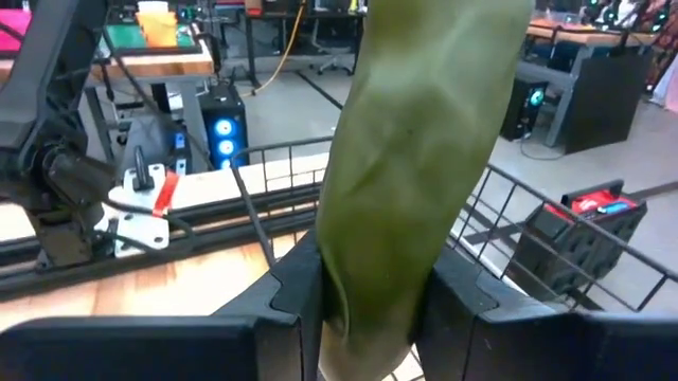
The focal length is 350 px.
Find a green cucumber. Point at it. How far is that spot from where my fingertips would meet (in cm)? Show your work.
Where the fingertips would meet: at (370, 247), depth ≈ 10.9 cm
Green cucumber: at (422, 114), depth ≈ 6.5 cm
Forward = object depth − fingertip depth = 6.5 − 10.9 = -4.4 cm
Right of the fingertips ≈ 0.5 cm
Down from the fingertips ≈ -3.2 cm
Total distance = √(forward² + right² + down²) = √((-4.4)² + 0.5² + (-3.2)²) = 5.5 cm
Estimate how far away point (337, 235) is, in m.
0.078
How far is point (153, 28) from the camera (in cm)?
120.6
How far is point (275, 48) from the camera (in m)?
3.927
